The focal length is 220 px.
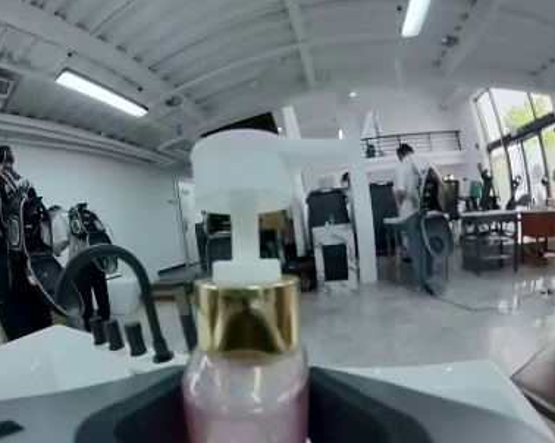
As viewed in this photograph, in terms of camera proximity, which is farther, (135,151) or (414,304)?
(135,151)

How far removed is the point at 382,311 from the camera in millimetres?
1912

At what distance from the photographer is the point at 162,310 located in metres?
2.612

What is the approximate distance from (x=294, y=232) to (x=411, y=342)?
2427mm

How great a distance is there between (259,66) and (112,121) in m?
2.284

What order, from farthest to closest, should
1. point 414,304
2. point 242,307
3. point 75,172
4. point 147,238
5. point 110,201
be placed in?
point 147,238
point 110,201
point 75,172
point 414,304
point 242,307

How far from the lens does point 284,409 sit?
0.060 m

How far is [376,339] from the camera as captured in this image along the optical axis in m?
1.457

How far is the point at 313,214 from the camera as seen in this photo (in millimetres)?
3259

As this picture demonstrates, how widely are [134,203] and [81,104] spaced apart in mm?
1883

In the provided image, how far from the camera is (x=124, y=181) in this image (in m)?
3.390

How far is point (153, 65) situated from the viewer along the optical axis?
2.096m

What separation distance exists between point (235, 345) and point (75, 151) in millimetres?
3994

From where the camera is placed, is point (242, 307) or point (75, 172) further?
point (75, 172)

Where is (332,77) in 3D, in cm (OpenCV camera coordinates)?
(79.2, -205.4, 291.5)

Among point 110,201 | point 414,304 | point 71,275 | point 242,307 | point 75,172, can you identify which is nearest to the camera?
point 242,307

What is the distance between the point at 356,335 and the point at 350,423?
1.807 meters

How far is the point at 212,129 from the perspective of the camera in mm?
3553

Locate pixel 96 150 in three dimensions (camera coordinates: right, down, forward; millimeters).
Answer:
(-2696, -1184, 2723)

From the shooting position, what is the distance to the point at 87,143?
2.421 metres

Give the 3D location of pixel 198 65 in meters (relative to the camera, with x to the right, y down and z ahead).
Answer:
(-0.884, -1.899, 2.329)

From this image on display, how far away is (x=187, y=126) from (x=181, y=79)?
1.100 meters

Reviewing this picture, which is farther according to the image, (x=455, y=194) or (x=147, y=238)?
(x=147, y=238)
